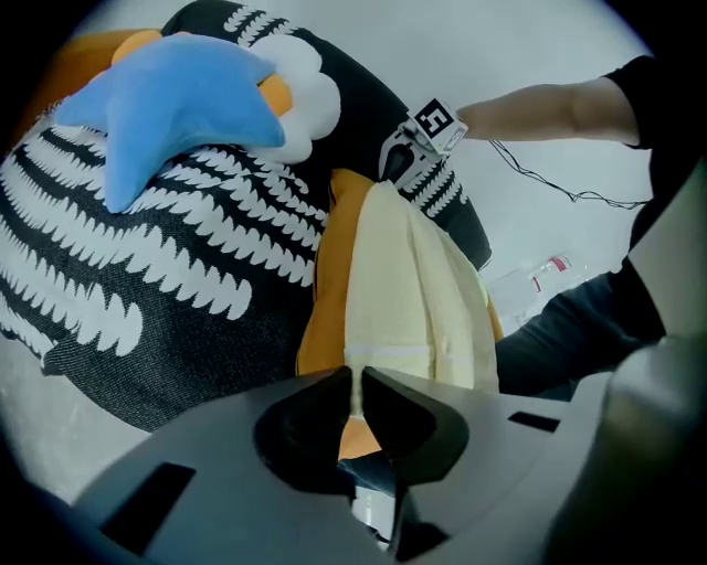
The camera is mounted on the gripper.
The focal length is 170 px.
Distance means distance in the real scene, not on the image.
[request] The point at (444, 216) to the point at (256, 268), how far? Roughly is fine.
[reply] 624 mm
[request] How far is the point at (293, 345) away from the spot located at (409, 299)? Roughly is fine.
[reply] 133 mm
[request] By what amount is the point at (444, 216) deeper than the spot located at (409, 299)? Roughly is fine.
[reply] 381 mm
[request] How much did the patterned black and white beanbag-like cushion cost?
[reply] I can't tell its price from the photo.
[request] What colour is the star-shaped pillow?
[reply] The star-shaped pillow is blue.
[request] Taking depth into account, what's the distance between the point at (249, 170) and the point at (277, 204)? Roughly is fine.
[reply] 86 mm
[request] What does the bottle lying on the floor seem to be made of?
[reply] Clear plastic
